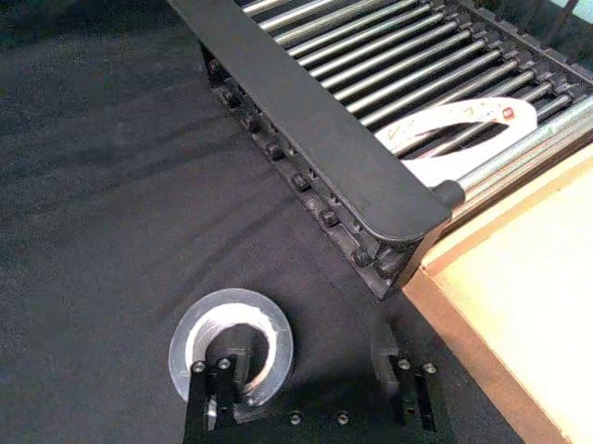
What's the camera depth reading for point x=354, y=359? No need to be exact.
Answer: 190 mm
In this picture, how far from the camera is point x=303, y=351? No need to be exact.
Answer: 193 mm
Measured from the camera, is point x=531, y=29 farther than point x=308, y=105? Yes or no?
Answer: Yes
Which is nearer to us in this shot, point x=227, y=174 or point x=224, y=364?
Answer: Point x=224, y=364
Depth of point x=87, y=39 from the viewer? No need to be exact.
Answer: 344 mm
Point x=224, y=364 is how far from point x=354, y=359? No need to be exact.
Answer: 70 mm
